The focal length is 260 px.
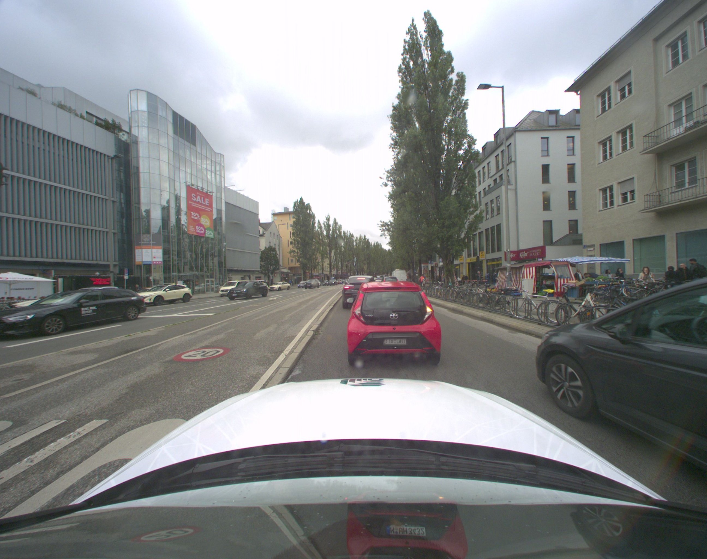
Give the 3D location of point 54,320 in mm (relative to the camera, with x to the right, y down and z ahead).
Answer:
(-9982, 1391, 8697)

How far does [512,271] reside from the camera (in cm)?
1879

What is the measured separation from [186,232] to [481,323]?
134ft

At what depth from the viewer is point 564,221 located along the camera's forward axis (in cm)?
3270

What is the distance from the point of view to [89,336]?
8.28 m

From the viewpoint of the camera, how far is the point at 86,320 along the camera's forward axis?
965cm

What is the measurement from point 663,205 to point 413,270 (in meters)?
38.2

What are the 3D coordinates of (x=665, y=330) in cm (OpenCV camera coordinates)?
(235, 40, 202)

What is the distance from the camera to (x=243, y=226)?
57.9m

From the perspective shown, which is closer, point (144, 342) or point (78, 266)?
point (144, 342)

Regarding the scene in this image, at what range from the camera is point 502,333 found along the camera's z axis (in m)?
6.91

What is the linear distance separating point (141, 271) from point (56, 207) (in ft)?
35.9

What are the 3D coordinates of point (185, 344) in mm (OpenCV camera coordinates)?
(-4077, 1538, 6215)

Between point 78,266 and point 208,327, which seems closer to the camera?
point 208,327

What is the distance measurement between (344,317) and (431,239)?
75.3 feet

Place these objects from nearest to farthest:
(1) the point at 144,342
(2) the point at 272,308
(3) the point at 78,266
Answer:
(1) the point at 144,342 → (2) the point at 272,308 → (3) the point at 78,266

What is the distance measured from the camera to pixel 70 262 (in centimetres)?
2889

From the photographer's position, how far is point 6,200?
969 inches

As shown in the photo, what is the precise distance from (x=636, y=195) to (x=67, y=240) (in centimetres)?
5263

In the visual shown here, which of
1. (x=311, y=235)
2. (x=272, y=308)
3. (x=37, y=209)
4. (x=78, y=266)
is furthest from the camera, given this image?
(x=311, y=235)

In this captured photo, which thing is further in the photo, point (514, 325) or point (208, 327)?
point (208, 327)

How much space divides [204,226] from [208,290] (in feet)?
31.5

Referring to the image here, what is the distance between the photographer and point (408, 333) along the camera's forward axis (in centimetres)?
450
